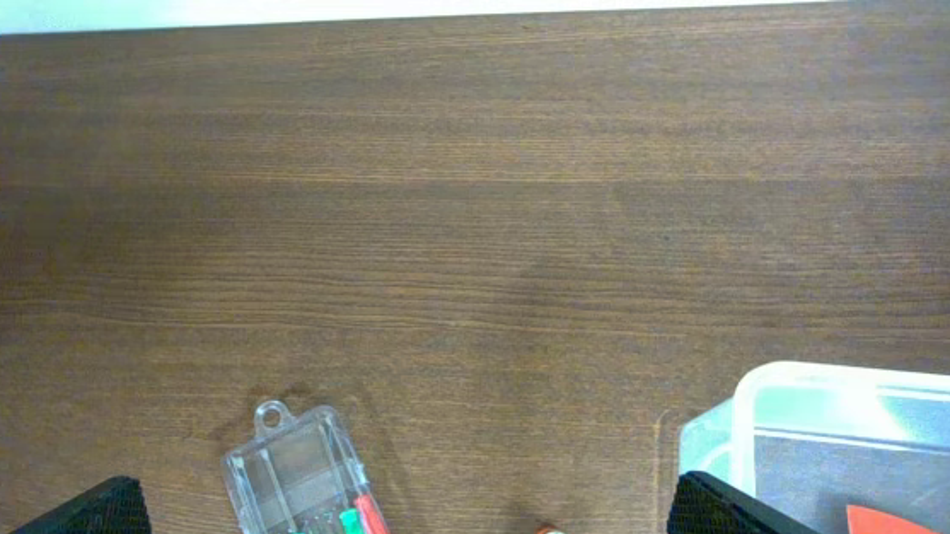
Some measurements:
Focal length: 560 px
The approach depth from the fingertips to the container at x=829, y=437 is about 16.7cm.
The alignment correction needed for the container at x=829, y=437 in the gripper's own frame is 22.8cm right and 12.2cm down.
